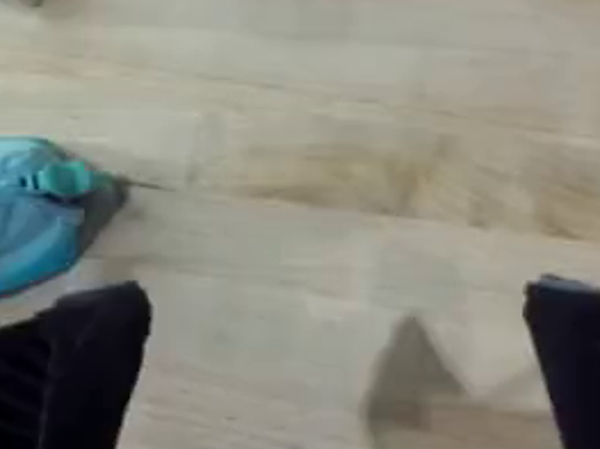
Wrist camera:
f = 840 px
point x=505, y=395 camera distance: 15.3 in
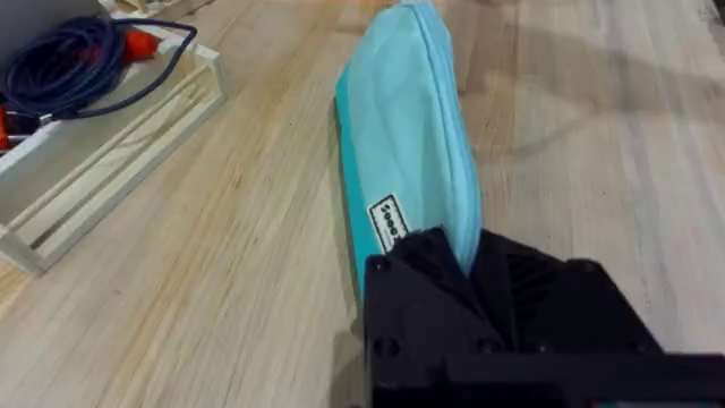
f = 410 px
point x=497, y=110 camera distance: 14.2 in
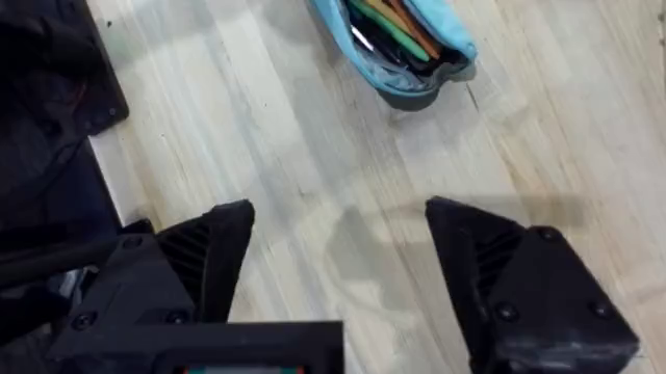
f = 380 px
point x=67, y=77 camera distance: 18.8 in
